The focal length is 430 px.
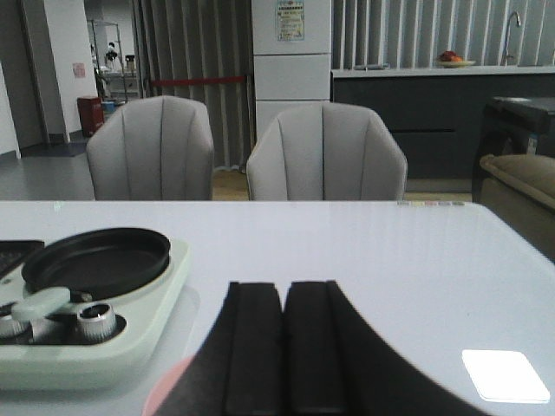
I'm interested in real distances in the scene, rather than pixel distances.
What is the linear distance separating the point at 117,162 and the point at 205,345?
1635mm

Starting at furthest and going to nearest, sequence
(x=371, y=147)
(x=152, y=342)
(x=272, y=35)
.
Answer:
(x=272, y=35) > (x=371, y=147) > (x=152, y=342)

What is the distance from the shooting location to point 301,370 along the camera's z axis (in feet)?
0.277

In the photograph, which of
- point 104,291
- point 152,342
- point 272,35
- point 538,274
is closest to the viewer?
point 152,342

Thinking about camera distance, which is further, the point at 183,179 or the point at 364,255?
the point at 183,179

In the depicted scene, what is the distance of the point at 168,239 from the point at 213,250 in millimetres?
129

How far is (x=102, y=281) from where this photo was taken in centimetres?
49.7

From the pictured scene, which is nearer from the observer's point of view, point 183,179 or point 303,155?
point 303,155

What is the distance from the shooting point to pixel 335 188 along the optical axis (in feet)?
4.417

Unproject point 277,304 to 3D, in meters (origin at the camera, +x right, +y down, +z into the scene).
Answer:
(0.001, 0.026, 0.106)

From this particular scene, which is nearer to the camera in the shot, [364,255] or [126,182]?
[364,255]

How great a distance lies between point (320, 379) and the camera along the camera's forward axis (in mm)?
82

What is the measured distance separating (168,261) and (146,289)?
62 millimetres

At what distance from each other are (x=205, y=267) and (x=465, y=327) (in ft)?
1.208

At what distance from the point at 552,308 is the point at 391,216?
1.154 feet

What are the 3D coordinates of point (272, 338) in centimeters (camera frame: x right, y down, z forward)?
(0.0, 3.0, 9.1)

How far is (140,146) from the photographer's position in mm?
1641

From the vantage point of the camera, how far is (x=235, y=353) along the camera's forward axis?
0.280 ft

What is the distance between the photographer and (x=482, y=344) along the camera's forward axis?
0.473 m

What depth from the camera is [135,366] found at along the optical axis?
0.398 m

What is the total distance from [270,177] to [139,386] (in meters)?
0.915

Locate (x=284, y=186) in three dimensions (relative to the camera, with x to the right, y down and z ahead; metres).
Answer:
(0.029, -0.034, 1.325)

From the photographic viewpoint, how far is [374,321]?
516mm
